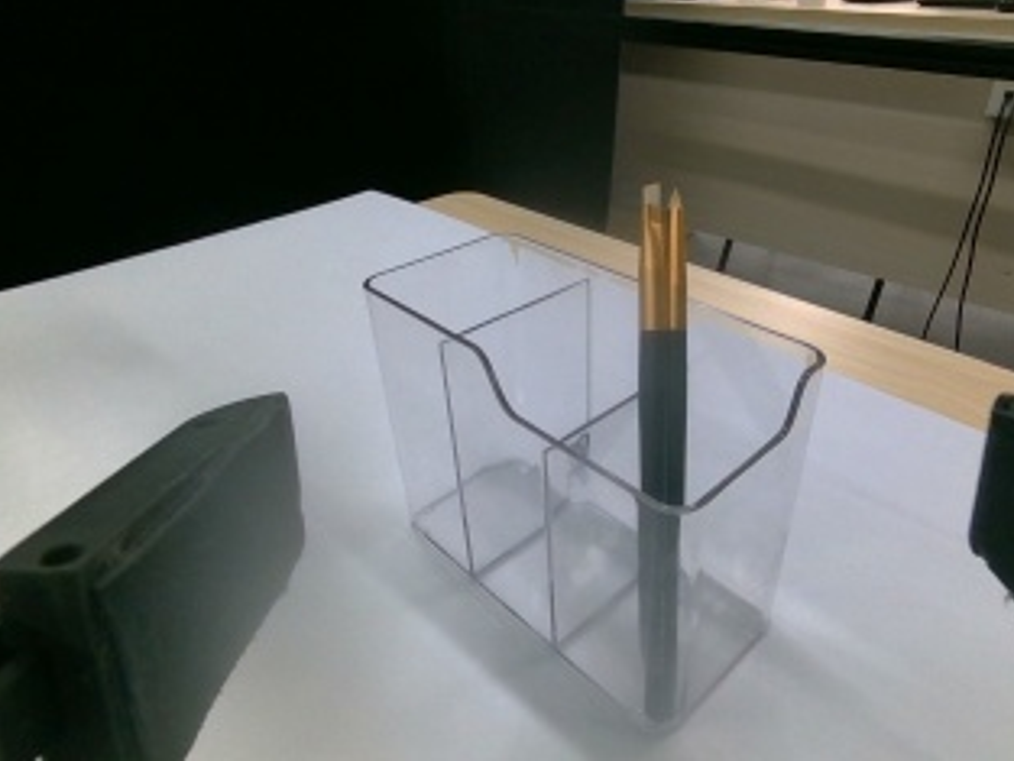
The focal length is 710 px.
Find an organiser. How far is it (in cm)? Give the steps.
Pixel: (503, 318)
Endpoints: (509, 609), (632, 281)
Span in the image = sqrt((632 - 509)^2 + (609 - 281)^2) = 350 px
Physical span: about 11.1 cm
Distance = focal length * physical span / span in the image = 710 * 11.1 / 350 = 22.5 cm
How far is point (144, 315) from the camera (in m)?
0.418
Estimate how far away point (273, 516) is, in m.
0.071
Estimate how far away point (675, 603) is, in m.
0.165
